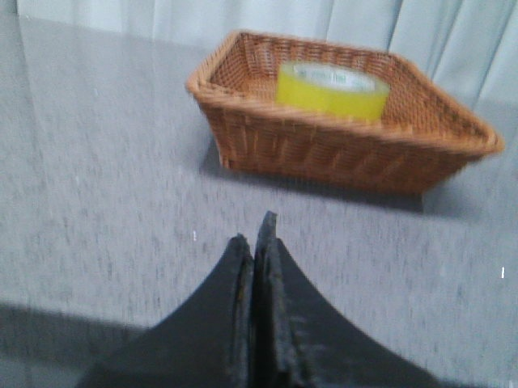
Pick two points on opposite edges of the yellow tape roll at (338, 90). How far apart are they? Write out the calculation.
Physical size: about 10.5 cm
Edge pixels: (277, 78), (385, 100)
Size in the image = sqrt((385 - 277)^2 + (100 - 78)^2) = 110 px
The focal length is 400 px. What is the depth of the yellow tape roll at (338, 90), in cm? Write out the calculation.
Distance = focal length * physical size / size in the image = 400 * 10.5 / 110 = 38.2 cm
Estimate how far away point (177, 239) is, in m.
0.242
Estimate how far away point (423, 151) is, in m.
0.280
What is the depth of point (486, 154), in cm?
28.1
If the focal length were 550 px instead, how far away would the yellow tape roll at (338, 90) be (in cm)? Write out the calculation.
Distance = focal length * physical size / size in the image = 550 * 10.5 / 110 = 52.5 cm
